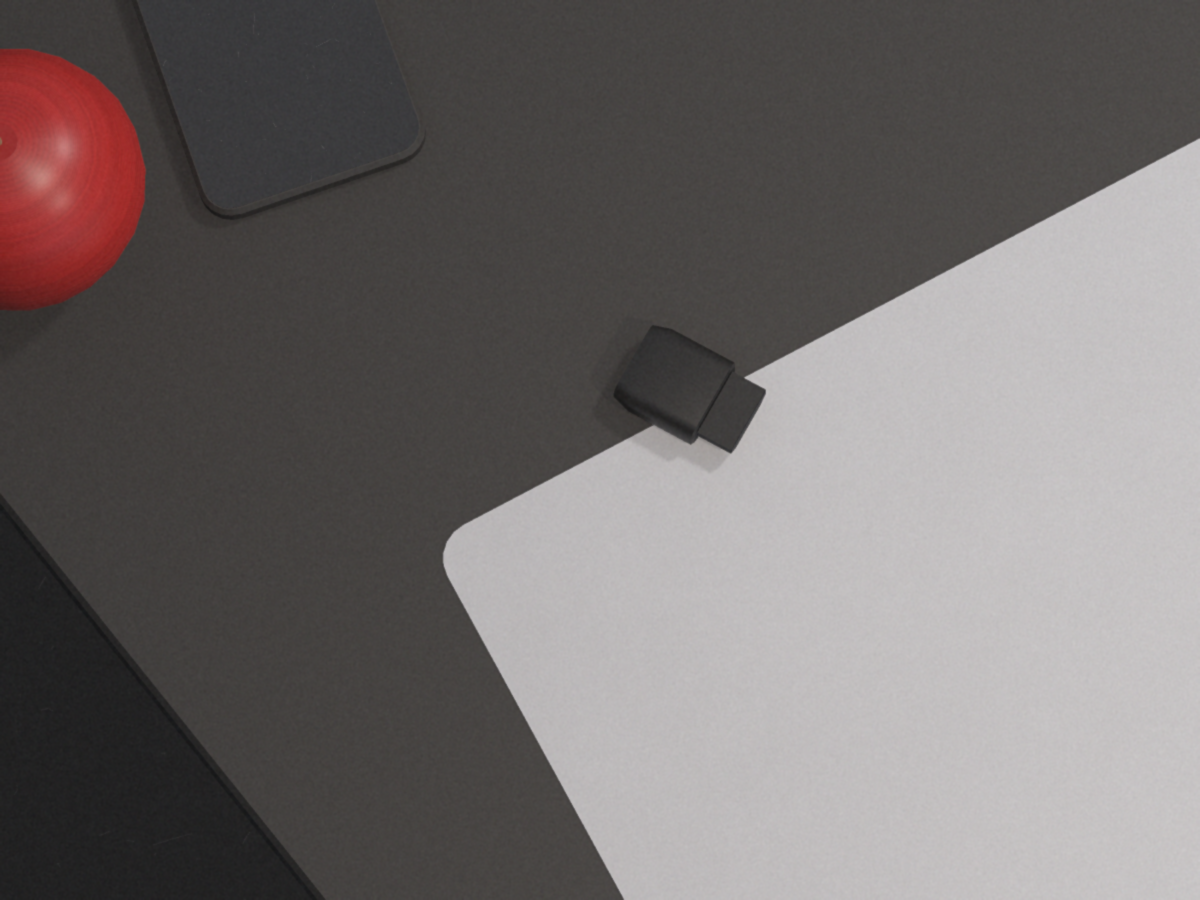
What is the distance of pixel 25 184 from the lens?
159.6 centimetres

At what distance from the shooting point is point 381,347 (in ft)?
5.443

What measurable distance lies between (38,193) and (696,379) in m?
0.219

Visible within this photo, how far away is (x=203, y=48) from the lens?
66.04 inches

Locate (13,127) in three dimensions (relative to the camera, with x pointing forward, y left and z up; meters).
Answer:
(1.599, 0.184, 0.101)

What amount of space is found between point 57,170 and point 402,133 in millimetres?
127

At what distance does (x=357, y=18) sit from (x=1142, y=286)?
0.272m

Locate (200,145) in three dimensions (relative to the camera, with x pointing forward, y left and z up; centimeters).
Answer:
(166.9, 13.1, 9.9)

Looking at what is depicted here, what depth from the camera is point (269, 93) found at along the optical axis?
167.3 centimetres

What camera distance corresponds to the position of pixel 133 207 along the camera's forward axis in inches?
63.96

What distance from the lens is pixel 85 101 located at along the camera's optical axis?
5.290 feet

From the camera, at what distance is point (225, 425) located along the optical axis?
1653 millimetres

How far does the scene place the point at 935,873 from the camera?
161.2 centimetres

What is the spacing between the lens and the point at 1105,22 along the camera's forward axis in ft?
5.524

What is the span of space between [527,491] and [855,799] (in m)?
0.145

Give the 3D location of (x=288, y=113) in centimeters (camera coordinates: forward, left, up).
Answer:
(167.1, 10.2, 11.0)

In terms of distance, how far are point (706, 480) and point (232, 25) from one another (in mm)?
218

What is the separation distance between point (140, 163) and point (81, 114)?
0.030 metres
